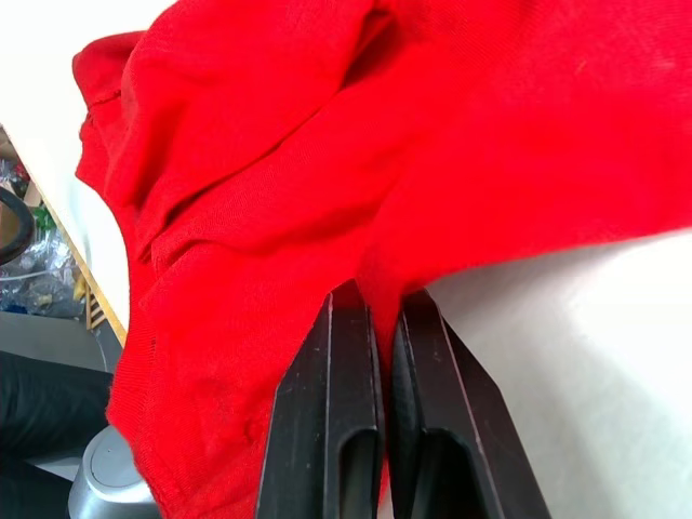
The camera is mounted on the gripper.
Tell me the distance from the viewpoint to the surface at (x=186, y=276).
Answer: 11.4 cm
Please estimate how far the surface at (x=510, y=155) lies from the surface at (x=435, y=344).
Answer: 3.9 cm
Tell me how far it is between the surface at (x=170, y=145) and the surface at (x=186, y=276).
Answer: 4.7 cm
Give the 3D distance separating the surface at (x=593, y=275) and the surface at (x=627, y=184).
Answer: 2.0 cm
What's the camera's distance to the surface at (x=627, y=184)?
Answer: 8.0 cm
